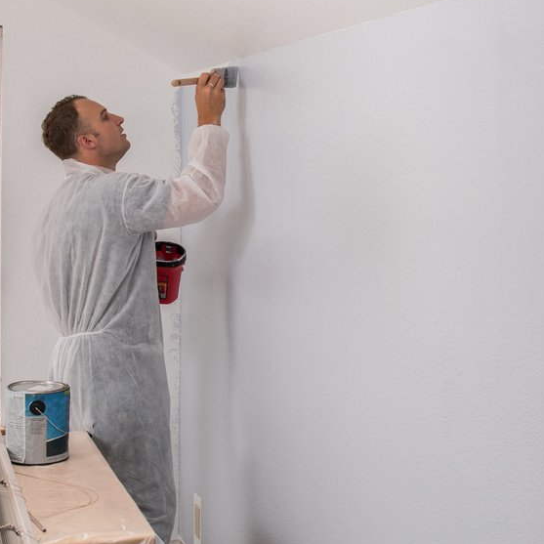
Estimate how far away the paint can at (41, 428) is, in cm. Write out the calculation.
Edges: (36, 380), (36, 465)
Actual size: about 17.8 cm
Size in pixels = 465 - 380 = 85 px
Focal length: about 1040 px
Depth = focal length * actual size / size in pixels = 1040 * 17.8 / 85 = 217.8 cm
